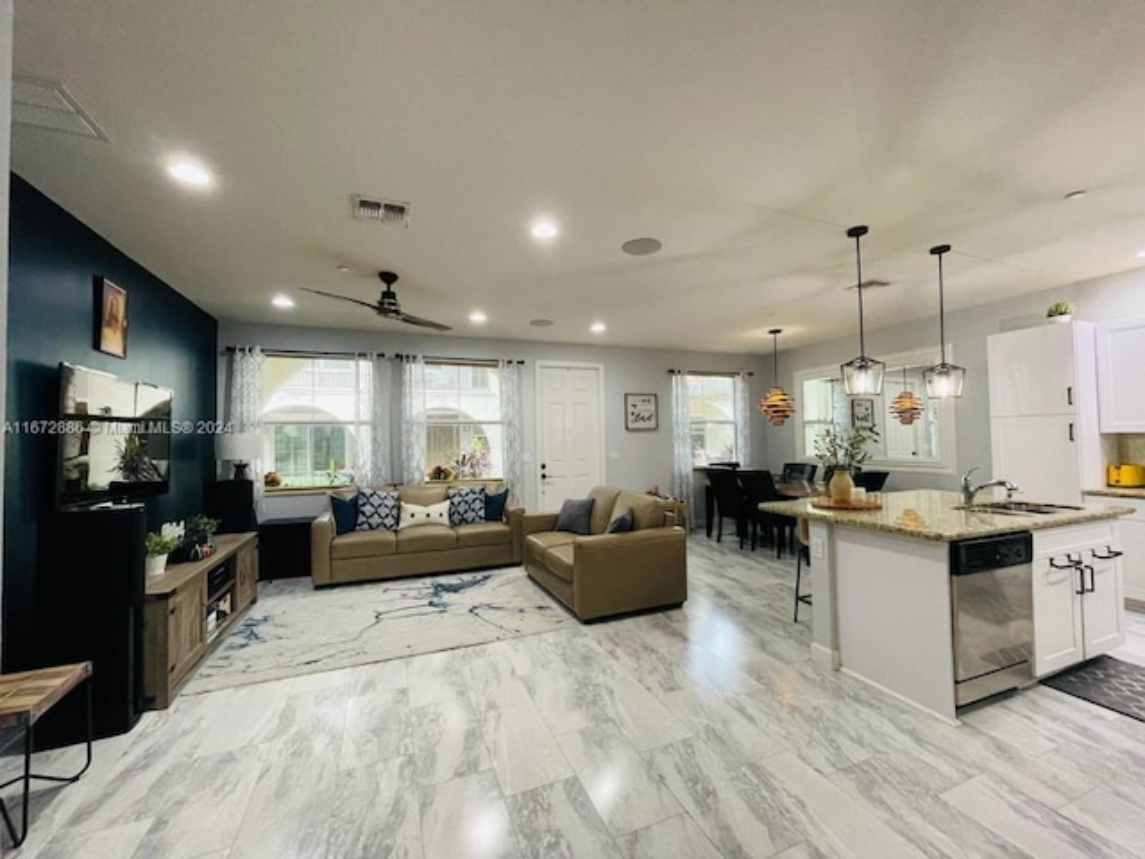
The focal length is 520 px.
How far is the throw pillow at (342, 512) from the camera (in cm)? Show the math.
Opposite edges: (341, 495), (341, 535)
Physical span ≈ 38.6 cm
Span in pixels = 535 − 495 = 40 px
Distance = focal length × physical span ÷ span in pixels = 520 × 38.6 ÷ 40 = 501.8 cm
